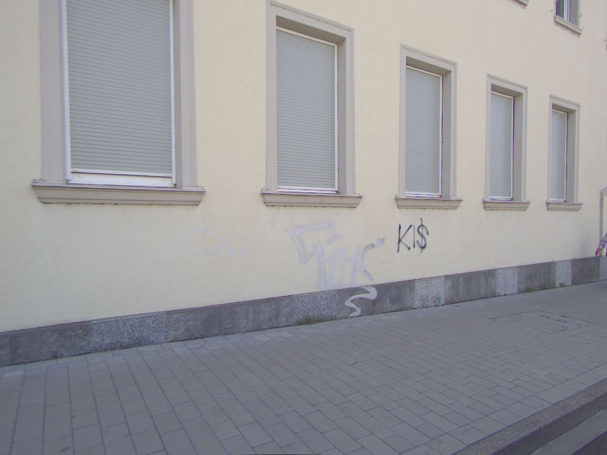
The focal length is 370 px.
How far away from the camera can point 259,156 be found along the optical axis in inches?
183

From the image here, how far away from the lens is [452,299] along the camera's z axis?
6.88m

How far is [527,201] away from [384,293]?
4.71 meters

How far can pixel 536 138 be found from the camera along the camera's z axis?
856cm

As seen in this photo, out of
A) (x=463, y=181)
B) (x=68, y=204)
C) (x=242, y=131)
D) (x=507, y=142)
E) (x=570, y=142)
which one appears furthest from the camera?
(x=570, y=142)

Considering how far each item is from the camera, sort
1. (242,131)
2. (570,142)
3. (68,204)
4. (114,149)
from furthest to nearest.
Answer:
(570,142)
(242,131)
(114,149)
(68,204)

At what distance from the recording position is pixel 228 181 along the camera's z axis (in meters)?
4.41

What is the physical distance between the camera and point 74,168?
3702mm

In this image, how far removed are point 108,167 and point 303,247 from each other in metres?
2.53

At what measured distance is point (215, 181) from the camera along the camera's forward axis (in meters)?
4.33

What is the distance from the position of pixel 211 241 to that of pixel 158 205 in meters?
0.71

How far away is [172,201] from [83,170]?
91 centimetres

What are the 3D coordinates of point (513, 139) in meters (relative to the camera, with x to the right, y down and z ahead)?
(4.44, -1.79, 8.16)

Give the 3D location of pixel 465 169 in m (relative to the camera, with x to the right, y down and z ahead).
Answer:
(2.98, -1.03, 7.06)

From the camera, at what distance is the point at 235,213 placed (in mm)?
4481

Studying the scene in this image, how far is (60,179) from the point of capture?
11.9 ft

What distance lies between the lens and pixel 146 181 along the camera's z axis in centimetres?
410

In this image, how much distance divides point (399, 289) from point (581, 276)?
22.3 feet

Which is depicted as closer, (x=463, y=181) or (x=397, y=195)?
(x=397, y=195)

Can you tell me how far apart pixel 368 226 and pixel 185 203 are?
2796 millimetres

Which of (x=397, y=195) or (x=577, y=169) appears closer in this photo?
(x=397, y=195)

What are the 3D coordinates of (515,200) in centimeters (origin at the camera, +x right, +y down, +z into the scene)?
(437, -53, 797)

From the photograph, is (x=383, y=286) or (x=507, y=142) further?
(x=507, y=142)
